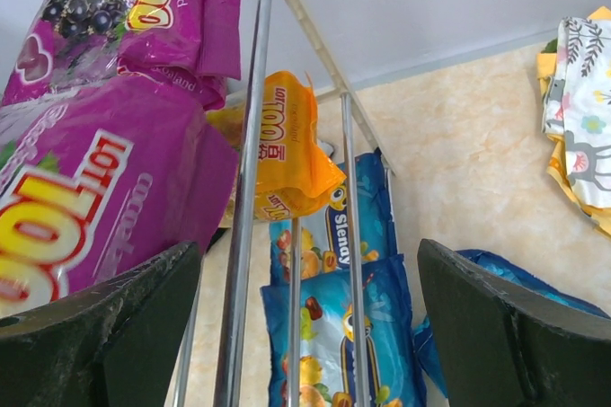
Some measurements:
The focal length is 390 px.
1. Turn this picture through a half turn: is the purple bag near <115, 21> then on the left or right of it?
right
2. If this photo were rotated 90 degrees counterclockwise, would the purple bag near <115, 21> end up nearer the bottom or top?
bottom
